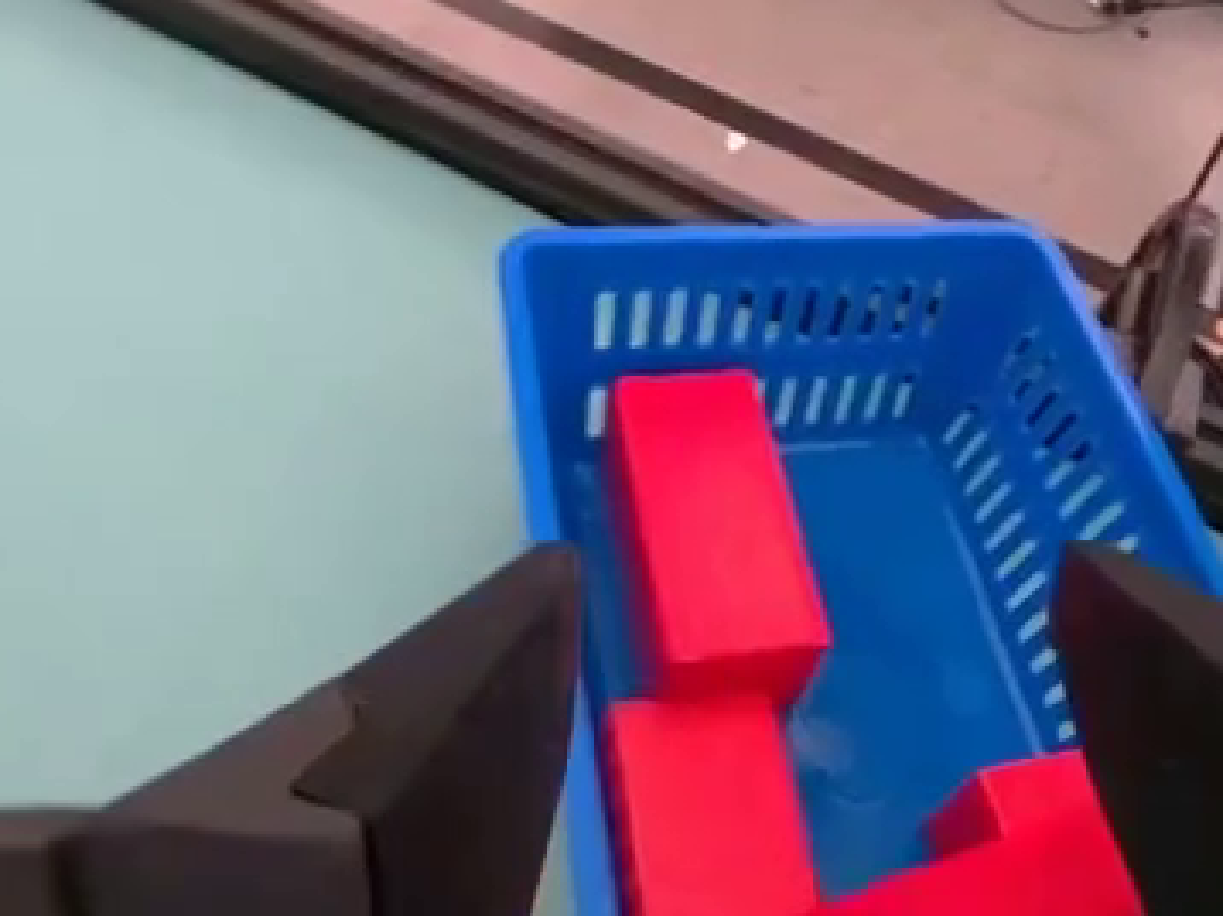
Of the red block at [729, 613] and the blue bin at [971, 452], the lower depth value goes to the red block.
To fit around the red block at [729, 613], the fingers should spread 3.0 cm.
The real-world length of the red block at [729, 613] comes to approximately 6.0 cm.
